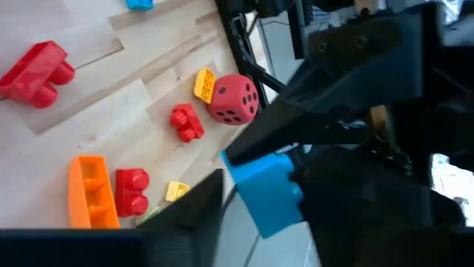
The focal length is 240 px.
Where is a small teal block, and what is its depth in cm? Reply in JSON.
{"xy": [270, 193], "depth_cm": 9.9}
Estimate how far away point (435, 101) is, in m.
0.107
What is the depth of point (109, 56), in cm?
32.2
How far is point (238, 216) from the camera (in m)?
2.076
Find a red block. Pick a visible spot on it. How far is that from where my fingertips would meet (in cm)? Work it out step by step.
Where the fingertips would meet: pixel (261, 177), depth ≈ 11.0 cm
Red block: pixel (132, 178), depth ≈ 31.3 cm
Ahead = object depth - fingertip depth = 31.3 - 11.0 = 20.3 cm
Right of the fingertips ≈ -15.0 cm
Down from the fingertips ≈ 3.7 cm
Total distance = sqrt(ahead^2 + right^2 + down^2) = sqrt(20.3^2 + (-15.0)^2 + 3.7^2) = 25.5 cm
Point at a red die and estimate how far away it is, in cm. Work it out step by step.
Pixel: (232, 107)
Opposite edges: (227, 123), (242, 75)
Apparent span = sqrt((242 - 227)^2 + (123 - 75)^2) = 50 px
Physical span ≈ 10.3 cm
Depth = focal length * physical span / apparent span = 240 * 10.3 / 50 = 49.4 cm
